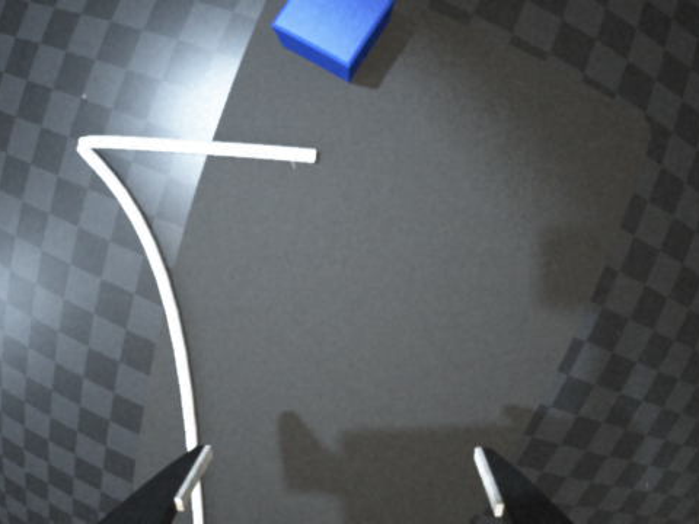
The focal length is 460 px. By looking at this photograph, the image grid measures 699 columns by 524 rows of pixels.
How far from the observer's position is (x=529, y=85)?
20.2 centimetres

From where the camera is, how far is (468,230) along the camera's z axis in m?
0.217

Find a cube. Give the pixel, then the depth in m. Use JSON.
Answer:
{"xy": [332, 31], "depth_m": 0.164}

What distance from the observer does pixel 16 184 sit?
0.212 m

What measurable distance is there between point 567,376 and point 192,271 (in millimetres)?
211

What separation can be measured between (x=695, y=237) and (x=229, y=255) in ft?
0.867

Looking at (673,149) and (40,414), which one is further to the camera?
(40,414)

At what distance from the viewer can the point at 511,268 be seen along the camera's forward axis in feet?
0.726

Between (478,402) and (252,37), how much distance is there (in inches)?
8.76

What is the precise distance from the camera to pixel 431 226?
217 millimetres

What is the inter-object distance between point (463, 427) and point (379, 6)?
8.50 inches

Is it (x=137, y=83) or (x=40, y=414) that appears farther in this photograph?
(x=40, y=414)

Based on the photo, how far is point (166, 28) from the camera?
197mm

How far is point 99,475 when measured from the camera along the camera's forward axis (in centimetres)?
25.1

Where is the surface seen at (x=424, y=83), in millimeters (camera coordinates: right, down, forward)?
(35, -84, 203)

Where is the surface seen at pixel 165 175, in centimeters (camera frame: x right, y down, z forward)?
(-9.2, -4.3, 21.2)

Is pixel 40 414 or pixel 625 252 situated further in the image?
pixel 40 414

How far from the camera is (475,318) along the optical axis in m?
0.227
